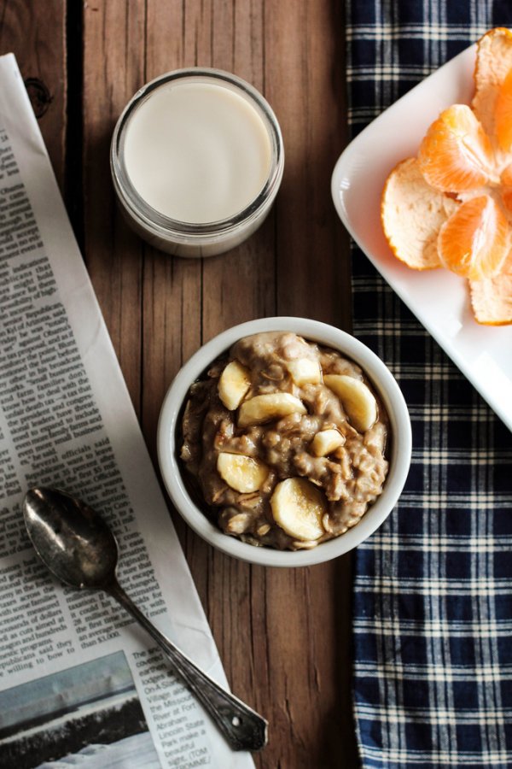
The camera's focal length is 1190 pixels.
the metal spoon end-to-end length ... 15.7 centimetres
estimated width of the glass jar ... 7.6 centimetres
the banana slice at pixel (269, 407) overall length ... 2.6 centimetres
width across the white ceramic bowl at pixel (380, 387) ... 10.3 centimetres
